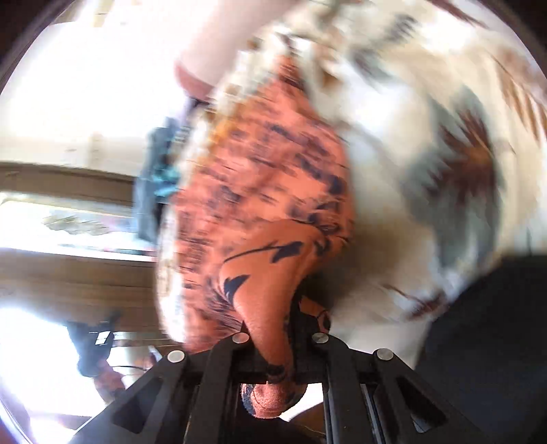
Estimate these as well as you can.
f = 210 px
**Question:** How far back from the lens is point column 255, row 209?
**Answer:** 11 inches.

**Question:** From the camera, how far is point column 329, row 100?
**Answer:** 8 inches.

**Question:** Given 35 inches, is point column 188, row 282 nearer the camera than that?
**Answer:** Yes.

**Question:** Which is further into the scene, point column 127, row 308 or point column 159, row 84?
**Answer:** Point column 127, row 308.

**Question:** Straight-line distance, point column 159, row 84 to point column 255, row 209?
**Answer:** 39 inches.

